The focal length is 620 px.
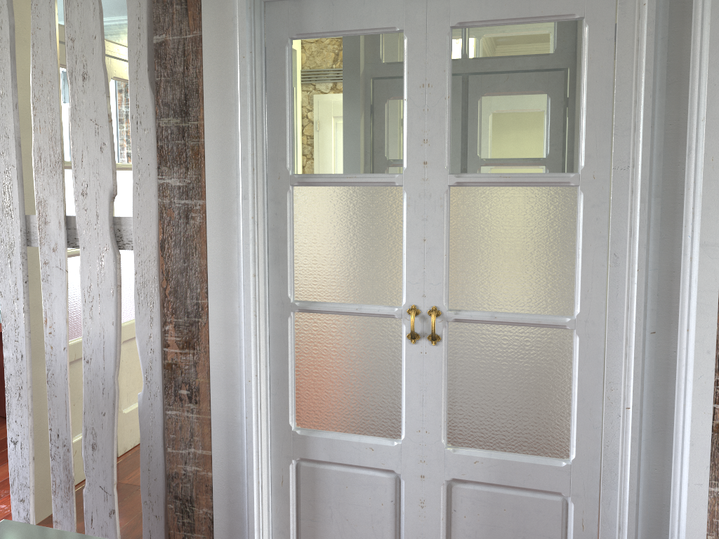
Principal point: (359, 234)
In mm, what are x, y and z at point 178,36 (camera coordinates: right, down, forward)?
(-584, -640, 2009)

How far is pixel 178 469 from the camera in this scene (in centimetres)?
215

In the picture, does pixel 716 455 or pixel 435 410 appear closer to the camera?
pixel 716 455

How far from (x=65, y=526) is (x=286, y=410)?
106 cm

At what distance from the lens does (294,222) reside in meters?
2.02

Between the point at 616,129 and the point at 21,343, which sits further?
the point at 21,343

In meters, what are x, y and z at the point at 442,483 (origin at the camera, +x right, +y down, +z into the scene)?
(0.26, 0.78, 1.93)

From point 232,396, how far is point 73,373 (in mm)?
1449

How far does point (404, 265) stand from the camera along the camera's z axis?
1.92 metres

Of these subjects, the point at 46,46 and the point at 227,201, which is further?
the point at 46,46

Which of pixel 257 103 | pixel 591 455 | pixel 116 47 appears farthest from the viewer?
pixel 116 47

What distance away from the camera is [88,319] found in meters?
2.26

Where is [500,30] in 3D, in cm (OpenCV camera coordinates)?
(41, -59, 178)

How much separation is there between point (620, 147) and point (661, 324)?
491 mm

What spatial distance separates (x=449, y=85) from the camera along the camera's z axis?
6.01 feet

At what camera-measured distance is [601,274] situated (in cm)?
175

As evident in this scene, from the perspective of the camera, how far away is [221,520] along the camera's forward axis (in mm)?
2119

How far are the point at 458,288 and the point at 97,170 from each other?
4.32 feet

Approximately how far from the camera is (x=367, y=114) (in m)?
1.92

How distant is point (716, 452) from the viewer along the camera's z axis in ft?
5.24

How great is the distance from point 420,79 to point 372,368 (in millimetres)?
910

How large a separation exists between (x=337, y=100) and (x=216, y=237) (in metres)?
0.59

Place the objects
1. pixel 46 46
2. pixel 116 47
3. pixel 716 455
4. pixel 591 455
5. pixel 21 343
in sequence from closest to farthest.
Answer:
pixel 716 455 < pixel 591 455 < pixel 46 46 < pixel 21 343 < pixel 116 47
